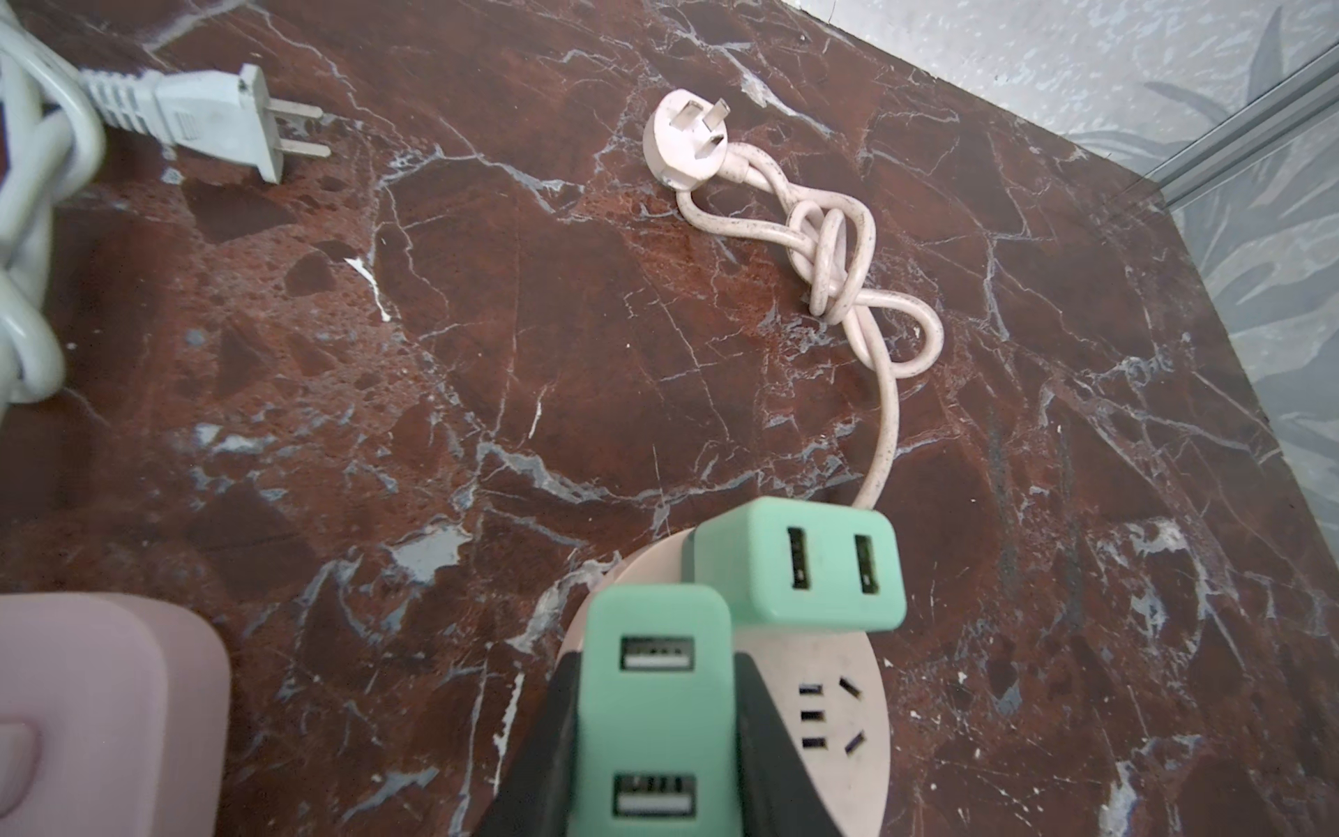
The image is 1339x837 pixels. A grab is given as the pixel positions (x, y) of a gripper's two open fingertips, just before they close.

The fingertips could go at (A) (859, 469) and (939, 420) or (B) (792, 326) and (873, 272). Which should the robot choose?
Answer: B

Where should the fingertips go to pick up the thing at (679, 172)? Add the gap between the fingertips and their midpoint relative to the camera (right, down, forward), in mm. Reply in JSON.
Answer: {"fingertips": [[796, 308], [863, 273]], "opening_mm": 52, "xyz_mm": [79, -57, 225]}

